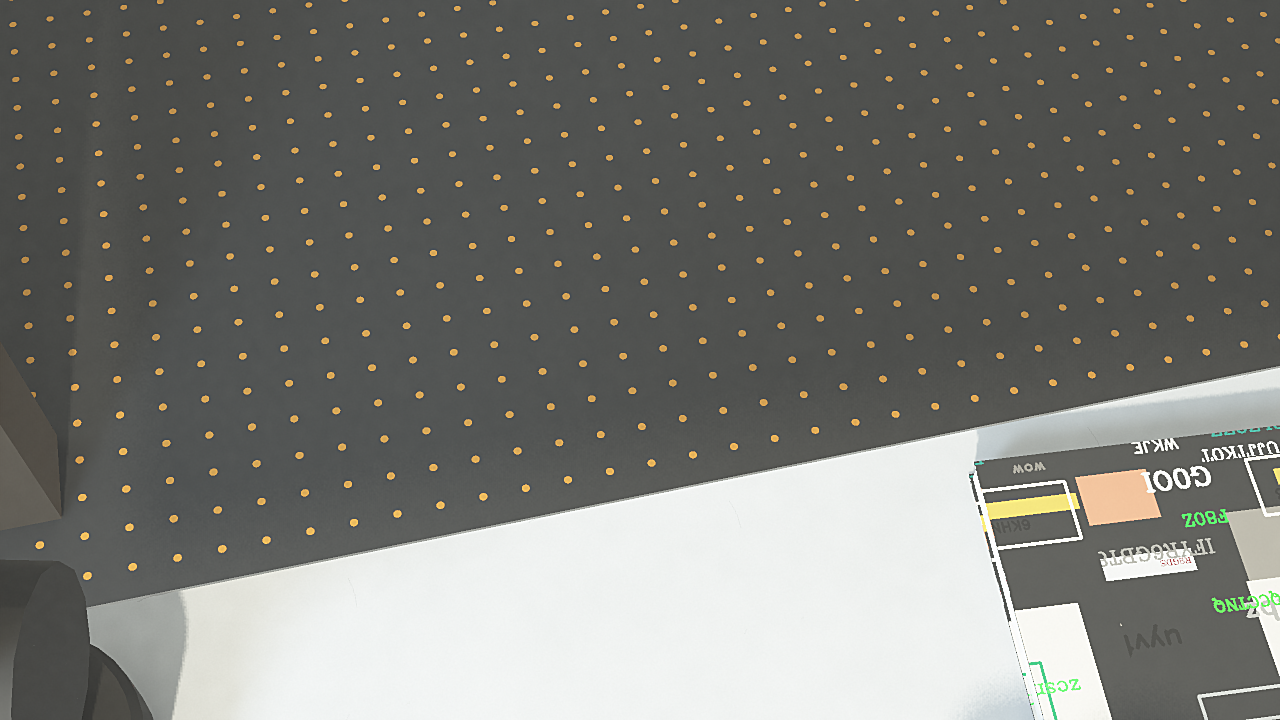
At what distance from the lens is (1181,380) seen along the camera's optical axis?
5.801 feet

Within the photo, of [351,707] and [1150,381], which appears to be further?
[1150,381]

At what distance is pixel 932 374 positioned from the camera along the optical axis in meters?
1.77

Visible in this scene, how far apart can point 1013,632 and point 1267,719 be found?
0.11m

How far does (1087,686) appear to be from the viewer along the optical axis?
28.22 inches

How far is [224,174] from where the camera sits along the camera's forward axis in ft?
6.20

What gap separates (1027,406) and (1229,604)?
3.358 ft

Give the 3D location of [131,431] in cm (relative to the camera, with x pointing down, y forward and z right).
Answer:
(7.4, 171.6, -52.8)

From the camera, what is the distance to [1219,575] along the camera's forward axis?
0.74 m

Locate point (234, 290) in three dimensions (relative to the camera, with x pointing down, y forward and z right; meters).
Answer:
(-0.076, 1.808, -0.444)

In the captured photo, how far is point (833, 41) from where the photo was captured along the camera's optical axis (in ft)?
6.58

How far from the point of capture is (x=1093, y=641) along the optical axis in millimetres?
727

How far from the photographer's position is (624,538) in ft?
2.51

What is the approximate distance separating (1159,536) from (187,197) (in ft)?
4.50

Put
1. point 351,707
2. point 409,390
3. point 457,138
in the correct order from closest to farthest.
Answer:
point 351,707 → point 409,390 → point 457,138

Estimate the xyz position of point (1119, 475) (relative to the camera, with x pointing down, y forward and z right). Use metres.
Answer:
(0.054, 0.770, 0.224)

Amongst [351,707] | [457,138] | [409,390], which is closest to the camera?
[351,707]

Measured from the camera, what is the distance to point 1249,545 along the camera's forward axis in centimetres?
75.3

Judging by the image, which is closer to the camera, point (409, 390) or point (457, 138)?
point (409, 390)

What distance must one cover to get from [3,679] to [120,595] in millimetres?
1113

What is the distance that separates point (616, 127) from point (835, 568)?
1.24 meters

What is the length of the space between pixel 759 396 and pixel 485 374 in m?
0.29
